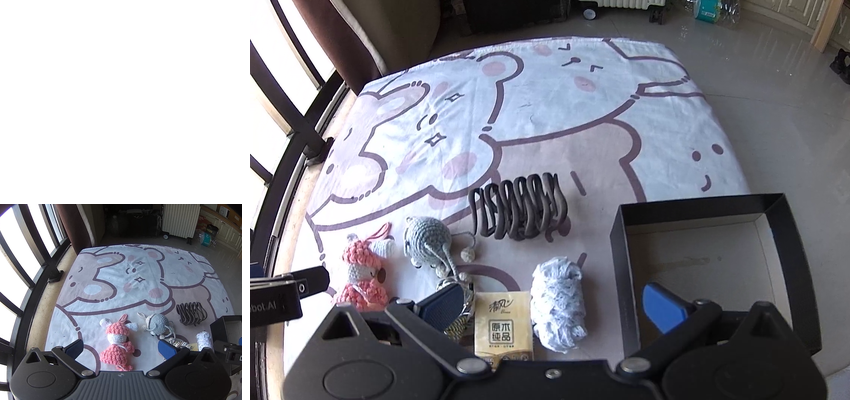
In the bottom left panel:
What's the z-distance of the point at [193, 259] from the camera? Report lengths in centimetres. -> 39.6 centimetres.
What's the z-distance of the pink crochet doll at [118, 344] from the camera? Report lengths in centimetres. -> 23.5 centimetres.
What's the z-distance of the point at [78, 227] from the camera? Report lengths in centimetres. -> 34.6 centimetres.
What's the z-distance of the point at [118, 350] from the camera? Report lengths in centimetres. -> 22.5 centimetres.
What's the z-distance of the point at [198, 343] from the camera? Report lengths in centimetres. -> 22.8 centimetres.
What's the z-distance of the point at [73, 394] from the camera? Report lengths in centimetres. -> 4.4 centimetres.
